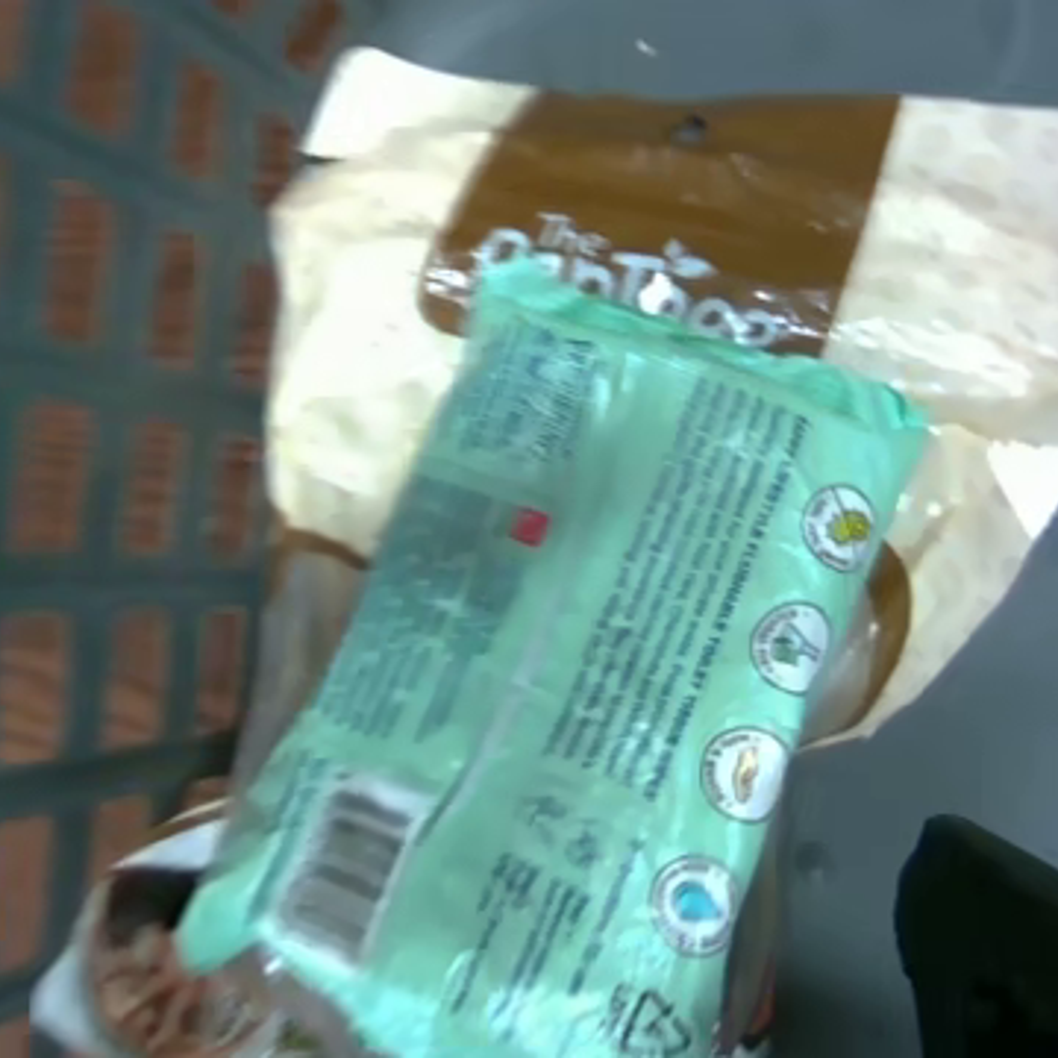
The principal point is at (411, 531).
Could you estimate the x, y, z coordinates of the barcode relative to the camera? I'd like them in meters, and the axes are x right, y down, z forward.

(-0.006, 0.042, 0.146)

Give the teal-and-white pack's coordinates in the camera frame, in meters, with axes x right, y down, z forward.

(0.011, 0.049, 0.141)

